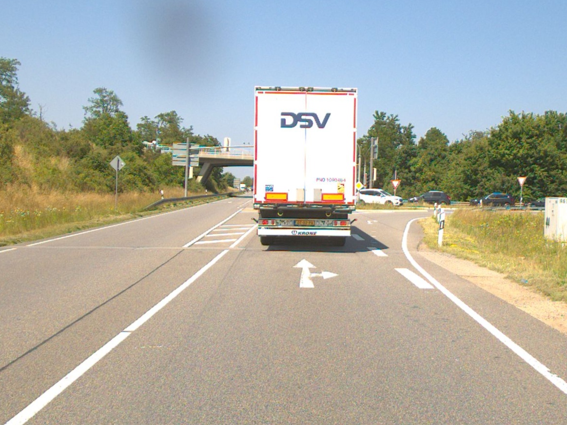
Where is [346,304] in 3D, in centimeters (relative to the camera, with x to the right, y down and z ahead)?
(85, 119, 1059)

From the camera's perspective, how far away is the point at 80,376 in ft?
21.5

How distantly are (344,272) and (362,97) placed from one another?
5.76 meters

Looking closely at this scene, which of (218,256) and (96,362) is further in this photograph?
(218,256)

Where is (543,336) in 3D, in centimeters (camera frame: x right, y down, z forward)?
(278, 126, 832)

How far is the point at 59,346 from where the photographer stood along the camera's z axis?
25.5ft

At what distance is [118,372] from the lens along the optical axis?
668 centimetres

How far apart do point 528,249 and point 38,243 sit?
517 inches

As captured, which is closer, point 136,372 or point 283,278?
point 136,372

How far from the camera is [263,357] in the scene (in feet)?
24.0

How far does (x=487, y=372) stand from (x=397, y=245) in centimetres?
1577

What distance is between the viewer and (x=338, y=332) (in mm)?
8618

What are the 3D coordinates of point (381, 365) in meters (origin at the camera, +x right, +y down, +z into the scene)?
(0.87, 1.29, 6.94)

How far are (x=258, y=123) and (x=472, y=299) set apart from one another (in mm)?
9467

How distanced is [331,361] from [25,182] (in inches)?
1456

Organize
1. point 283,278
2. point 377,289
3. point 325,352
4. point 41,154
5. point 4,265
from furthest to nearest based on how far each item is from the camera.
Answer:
point 41,154 > point 4,265 > point 283,278 > point 377,289 > point 325,352

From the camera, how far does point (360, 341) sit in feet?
26.5

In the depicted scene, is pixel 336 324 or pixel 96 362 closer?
pixel 96 362

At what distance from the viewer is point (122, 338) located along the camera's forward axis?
813 centimetres

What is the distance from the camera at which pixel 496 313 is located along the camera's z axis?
9.83m

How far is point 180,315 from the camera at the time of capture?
9.68 metres

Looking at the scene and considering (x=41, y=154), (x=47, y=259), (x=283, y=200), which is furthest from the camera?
(x=41, y=154)

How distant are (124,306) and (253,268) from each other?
5340 mm
